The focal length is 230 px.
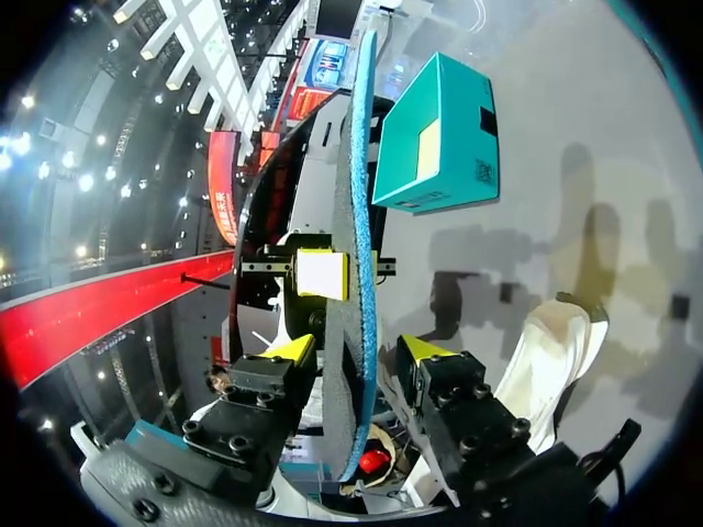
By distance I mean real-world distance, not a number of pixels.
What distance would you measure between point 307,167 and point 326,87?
5.676m

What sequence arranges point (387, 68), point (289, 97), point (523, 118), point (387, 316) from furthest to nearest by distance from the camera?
1. point (289, 97)
2. point (387, 68)
3. point (387, 316)
4. point (523, 118)

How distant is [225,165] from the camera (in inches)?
235.79

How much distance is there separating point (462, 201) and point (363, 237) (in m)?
0.434

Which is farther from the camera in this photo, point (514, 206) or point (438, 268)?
point (438, 268)

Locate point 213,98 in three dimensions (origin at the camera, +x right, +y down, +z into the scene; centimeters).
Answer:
(-446.9, -484.5, 505.9)

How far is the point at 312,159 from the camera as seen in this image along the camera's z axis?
248.9 centimetres

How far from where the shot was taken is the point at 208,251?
6318mm

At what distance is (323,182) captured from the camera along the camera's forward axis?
2.539m

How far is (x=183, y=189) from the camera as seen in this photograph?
17.368 feet

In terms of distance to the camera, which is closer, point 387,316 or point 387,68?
point 387,316

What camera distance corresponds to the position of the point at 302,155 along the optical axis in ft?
8.101

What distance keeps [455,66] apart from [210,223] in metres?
7.661

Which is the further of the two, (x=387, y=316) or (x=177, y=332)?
(x=177, y=332)

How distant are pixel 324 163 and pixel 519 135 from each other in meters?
2.459

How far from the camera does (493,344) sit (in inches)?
12.70

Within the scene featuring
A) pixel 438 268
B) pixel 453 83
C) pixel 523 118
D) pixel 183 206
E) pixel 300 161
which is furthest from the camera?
pixel 183 206

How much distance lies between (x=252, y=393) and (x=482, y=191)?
424mm

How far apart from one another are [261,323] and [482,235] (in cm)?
268.8

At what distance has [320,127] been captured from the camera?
2.474m

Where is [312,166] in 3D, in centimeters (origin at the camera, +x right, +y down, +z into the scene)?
(-50.2, -98.7, 249.4)

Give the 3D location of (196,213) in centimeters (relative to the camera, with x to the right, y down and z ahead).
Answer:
(-507.5, -125.2, 604.2)

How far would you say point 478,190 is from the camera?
0.363 metres
